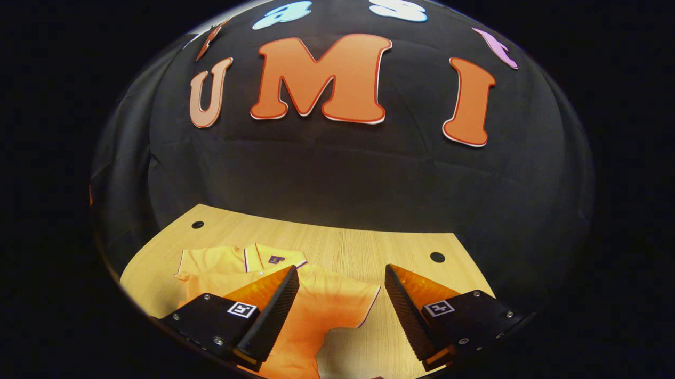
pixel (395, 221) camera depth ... 539 mm
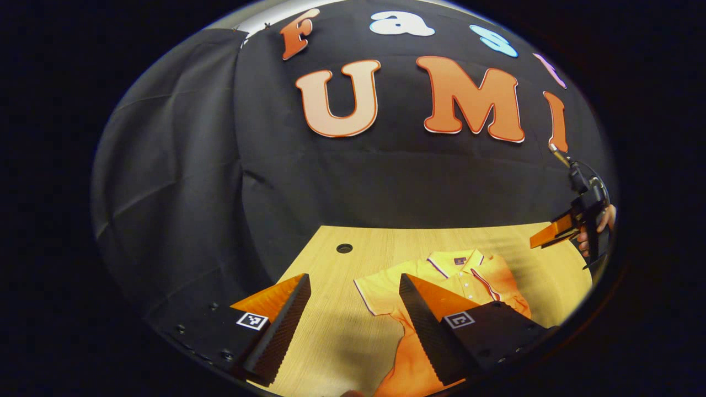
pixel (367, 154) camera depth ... 549 mm
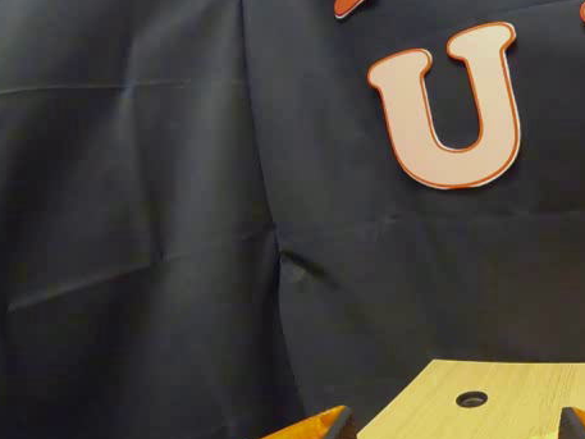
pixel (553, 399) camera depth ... 477 mm
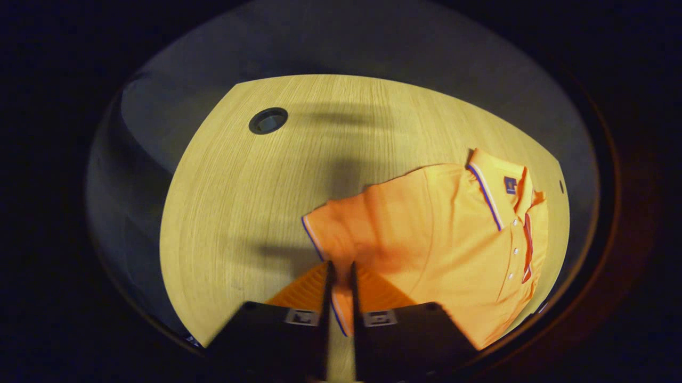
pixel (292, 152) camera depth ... 173 mm
